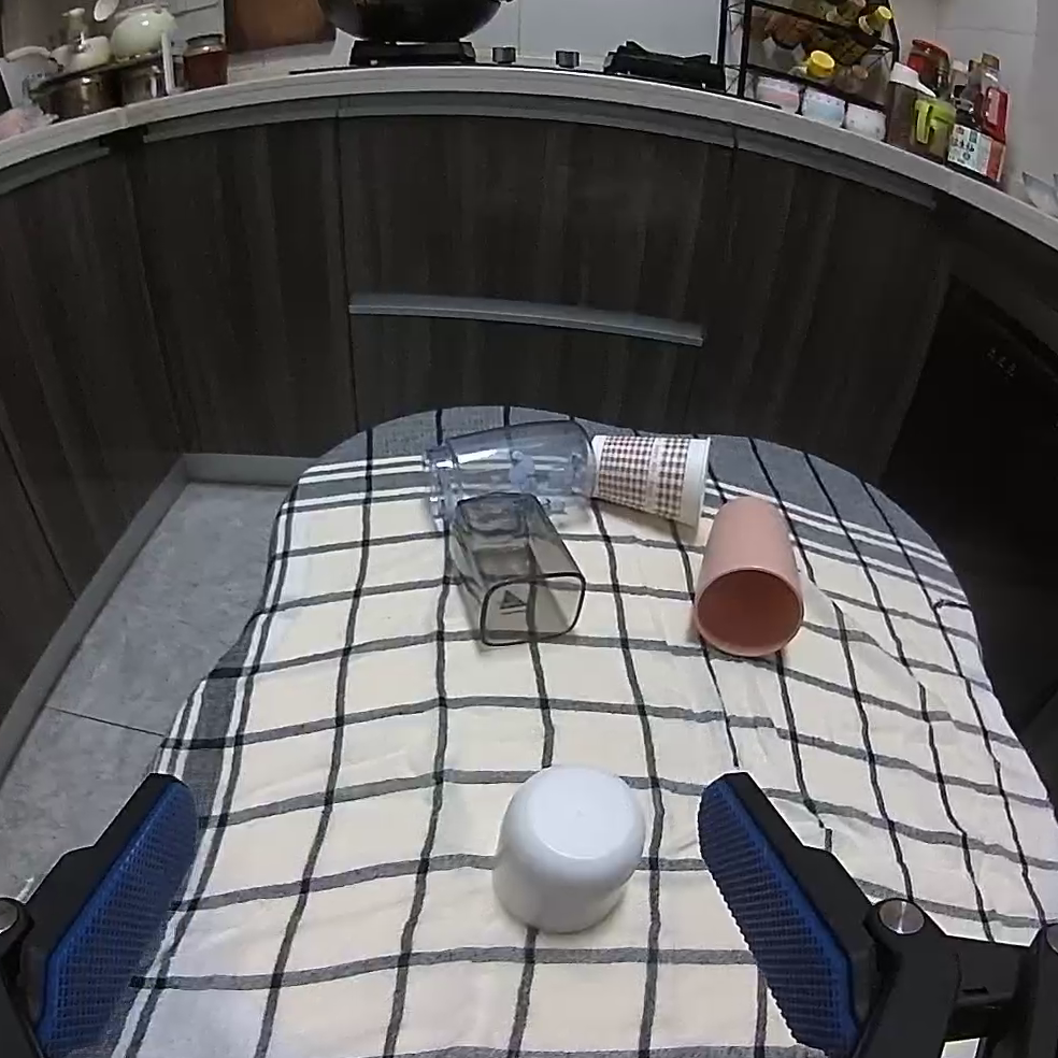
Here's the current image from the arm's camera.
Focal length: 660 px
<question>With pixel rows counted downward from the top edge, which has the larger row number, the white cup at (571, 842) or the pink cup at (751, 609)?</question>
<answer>the white cup</answer>
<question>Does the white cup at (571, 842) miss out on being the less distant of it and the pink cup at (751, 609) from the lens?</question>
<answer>no</answer>
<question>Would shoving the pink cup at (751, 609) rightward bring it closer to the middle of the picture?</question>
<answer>no</answer>
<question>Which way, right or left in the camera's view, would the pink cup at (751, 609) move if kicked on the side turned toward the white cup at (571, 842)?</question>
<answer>right</answer>
